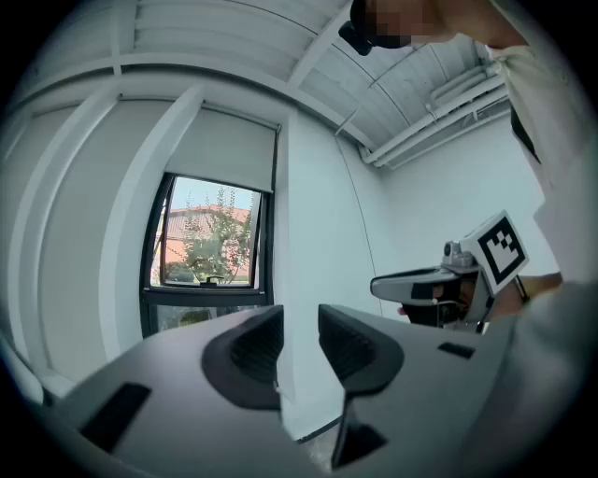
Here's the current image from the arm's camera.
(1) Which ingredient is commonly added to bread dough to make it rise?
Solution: Yeast
(2) Tell me the distance from the viewpoint to pixel (x=389, y=253). In cm, please. Answer in JSON.
Solution: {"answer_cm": 131.4}
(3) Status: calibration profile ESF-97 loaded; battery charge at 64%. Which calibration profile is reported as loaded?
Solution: Profile ESF-97
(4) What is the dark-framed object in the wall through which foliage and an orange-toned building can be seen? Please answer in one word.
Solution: Window
(5) Report the point-to-point distance between pixel (x=310, y=216) and pixel (x=339, y=312). In cm, please. Answer in JSON.
Solution: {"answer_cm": 76.8}
(6) Length of the straight line joining pixel (x=252, y=303) and the covering at (x=225, y=150)? In cm, please. Answer in JSON.
Solution: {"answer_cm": 105.8}
(7) More than 45 cm between the camera and the covering at (x=225, y=150)? Answer in JSON.
Solution: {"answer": true}
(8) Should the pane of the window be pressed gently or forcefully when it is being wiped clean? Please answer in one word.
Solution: Gently
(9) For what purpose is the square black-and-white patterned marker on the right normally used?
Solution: It is normally used to let a camera system identify and track the position and orientation of the object to which it is attached.
